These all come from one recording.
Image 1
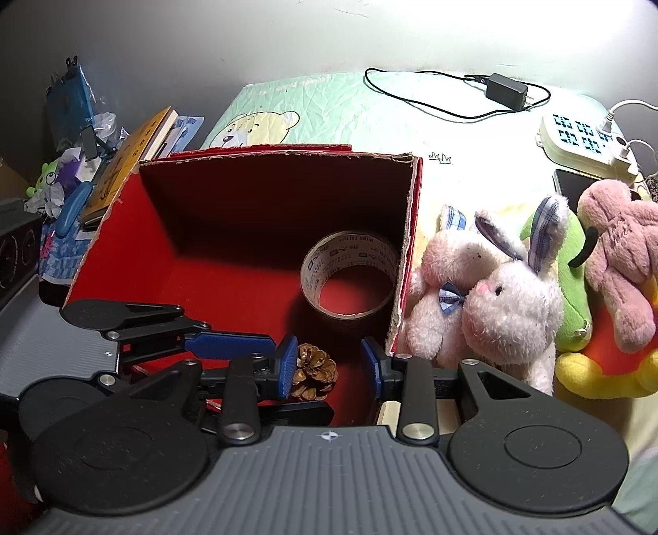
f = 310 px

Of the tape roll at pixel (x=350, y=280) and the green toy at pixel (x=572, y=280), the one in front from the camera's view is the green toy.
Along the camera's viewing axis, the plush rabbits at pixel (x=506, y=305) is 0.159 meters out.
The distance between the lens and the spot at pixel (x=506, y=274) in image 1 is 0.168 meters.
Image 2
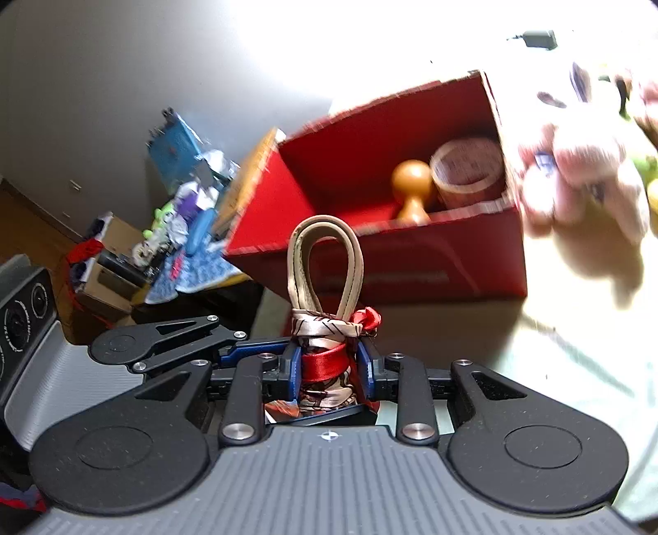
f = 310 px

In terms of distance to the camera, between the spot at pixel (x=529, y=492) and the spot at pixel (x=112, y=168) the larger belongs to the spot at pixel (x=112, y=168).
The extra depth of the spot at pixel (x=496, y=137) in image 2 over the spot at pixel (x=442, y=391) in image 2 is 0.188 meters.
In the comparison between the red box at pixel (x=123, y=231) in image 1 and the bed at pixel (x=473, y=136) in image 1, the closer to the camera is the red box.
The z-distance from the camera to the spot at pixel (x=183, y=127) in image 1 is 0.509 meters.
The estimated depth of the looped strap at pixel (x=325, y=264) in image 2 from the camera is 0.252 meters.
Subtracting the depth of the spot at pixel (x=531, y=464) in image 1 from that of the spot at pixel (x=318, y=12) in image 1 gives 0.336 meters.
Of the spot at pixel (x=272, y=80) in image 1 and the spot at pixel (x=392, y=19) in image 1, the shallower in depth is the spot at pixel (x=392, y=19) in image 1.
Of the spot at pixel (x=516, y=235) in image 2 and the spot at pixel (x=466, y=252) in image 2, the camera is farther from the spot at pixel (x=466, y=252) in image 2.
